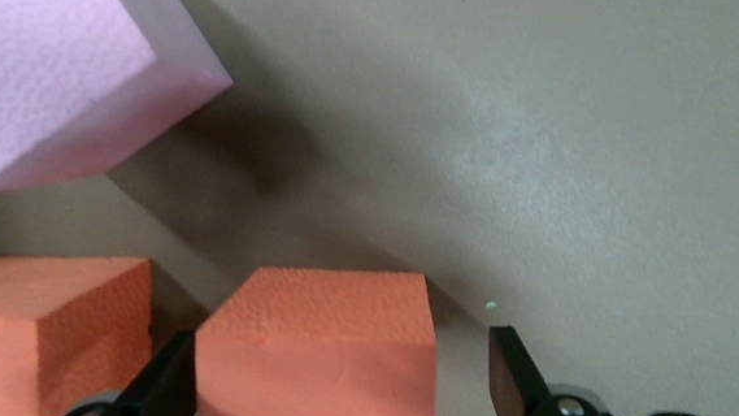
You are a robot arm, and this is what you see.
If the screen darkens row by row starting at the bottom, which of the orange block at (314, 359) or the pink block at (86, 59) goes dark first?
The orange block.
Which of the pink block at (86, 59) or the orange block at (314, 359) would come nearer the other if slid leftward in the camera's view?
The orange block.
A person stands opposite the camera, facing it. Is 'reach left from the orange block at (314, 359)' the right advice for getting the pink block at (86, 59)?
No.
